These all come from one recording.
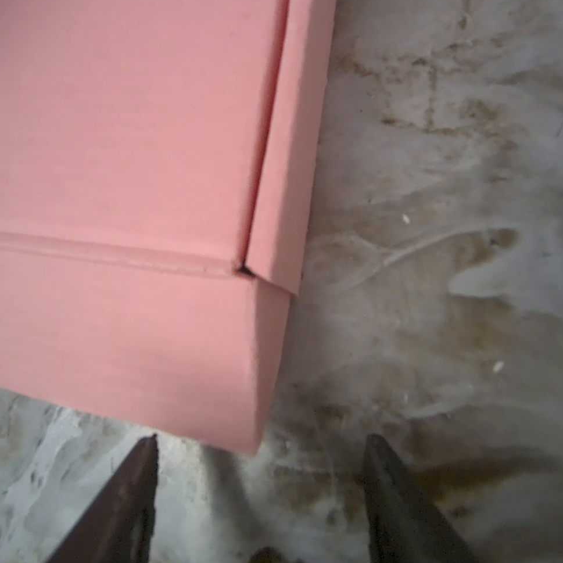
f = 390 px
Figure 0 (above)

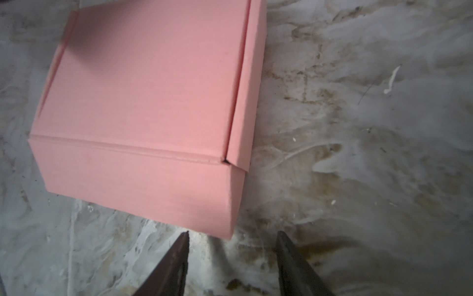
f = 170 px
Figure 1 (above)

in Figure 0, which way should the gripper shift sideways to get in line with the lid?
left

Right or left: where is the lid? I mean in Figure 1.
left

